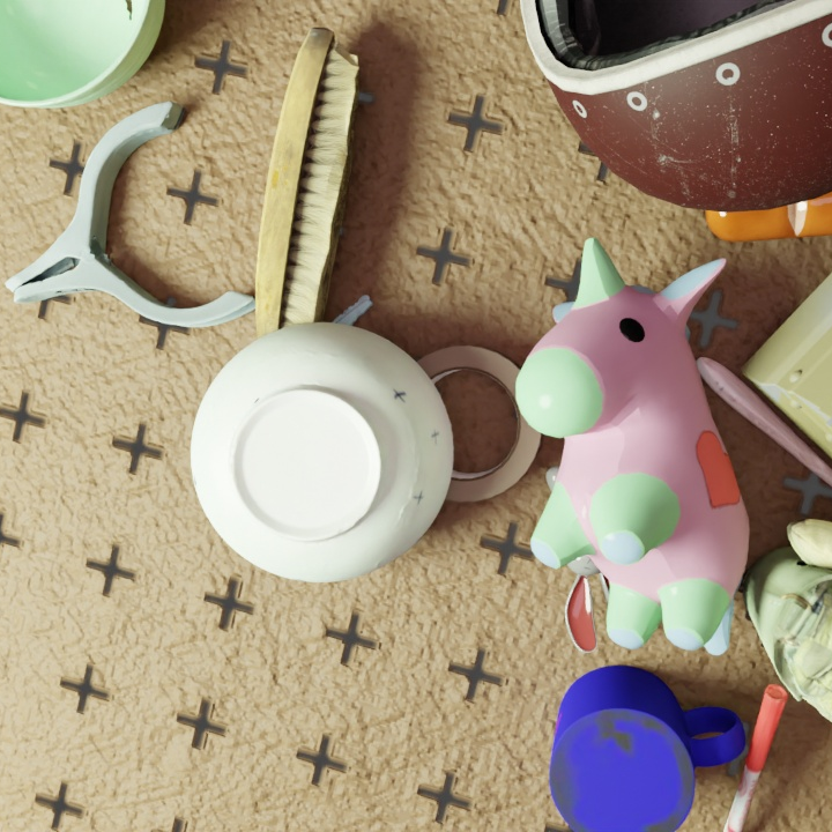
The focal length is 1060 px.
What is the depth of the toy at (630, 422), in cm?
59.6
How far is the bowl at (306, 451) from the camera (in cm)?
59.6
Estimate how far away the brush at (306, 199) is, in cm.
63.7
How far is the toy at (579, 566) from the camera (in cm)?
64.0
